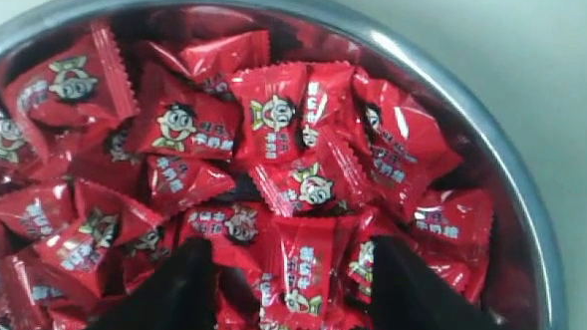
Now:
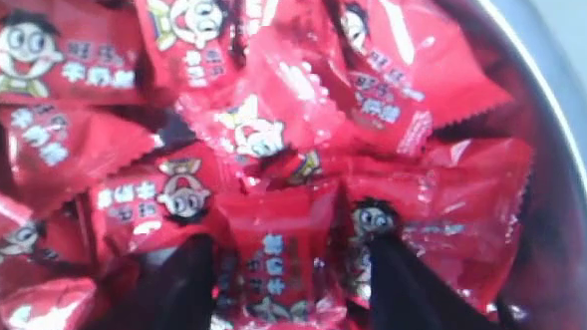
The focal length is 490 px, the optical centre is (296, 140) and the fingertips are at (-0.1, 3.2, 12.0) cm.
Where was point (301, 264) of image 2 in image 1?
[324, 270]
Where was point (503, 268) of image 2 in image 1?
[480, 278]
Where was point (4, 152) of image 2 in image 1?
[148, 182]
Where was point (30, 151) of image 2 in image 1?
[164, 182]
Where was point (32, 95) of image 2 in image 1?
[175, 150]
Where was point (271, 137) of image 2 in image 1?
[324, 189]
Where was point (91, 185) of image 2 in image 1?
[189, 207]
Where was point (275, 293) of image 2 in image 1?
[302, 288]
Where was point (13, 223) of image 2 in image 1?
[149, 227]
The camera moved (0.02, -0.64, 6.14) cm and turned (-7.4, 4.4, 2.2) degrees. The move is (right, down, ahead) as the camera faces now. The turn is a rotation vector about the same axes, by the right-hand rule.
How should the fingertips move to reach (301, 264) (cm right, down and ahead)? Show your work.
Match in image 1: (324, 270)
Lens distortion: small
With the camera's turn undone = (324, 270) rotated by (7.4, -4.4, -2.2) degrees = (290, 204)
Shift in y = 204 − 264 = -60 px
Pixels from centre = 204 − 140 = 64 px
Depth = (focal length × move down − pixels from centre × move ahead) ÷ shift = (490 × (-0.64) − 64 × 6.14) ÷ (-60) = (-313.6 − 392.96) ÷ (-60) = -706.56 ÷ (-60) = 11.8 cm
Right of the camera = (x − centre x) × depth ÷ focal length = (301 − 296) × 11.8 ÷ 490 = 0.1 cm
Down from the camera = (y − centre y) × depth ÷ focal length = (264 − 140) × 11.8 ÷ 490 = 3.0 cm
Offset = (right, down, depth) − fingertips = (0.1, 3.0, 11.8) − (-0.1, 3.2, 12.0) = (0.2, -0.2, -0.2) cm
Would closing now pinch that exact spot? yes
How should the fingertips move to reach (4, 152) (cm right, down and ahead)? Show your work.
Match in image 1: (148, 182)
Lens distortion: small
With the camera's turn undone = (148, 182) rotated by (7.4, -4.4, -2.2) degrees = (107, 125)
Shift in x = 107 − 4 = 103 px
Pixels from centre = 107 − 296 = -189 px
Depth = (focal length × move right − pixels from centre × move ahead) ÷ shift = (490 × 0.02 − (-189) × 6.14) ÷ 103 = (9.8 − (-1160.46)) ÷ 103 = 1170.26 ÷ 103 = 11.4 cm
Right of the camera = (x − centre x) × depth ÷ focal length = (4 − 296) × 11.4 ÷ 490 = -6.8 cm
Down from the camera = (y − centre y) × depth ÷ focal length = (152 − 140) × 11.4 ÷ 490 = 0.3 cm
Offset = (right, down, depth) − fingertips = (-6.8, 0.3, 11.4) − (-0.1, 3.2, 12.0) = (-6.7, -2.9, -0.6) cm
Would closing now pinch that exact spot? no
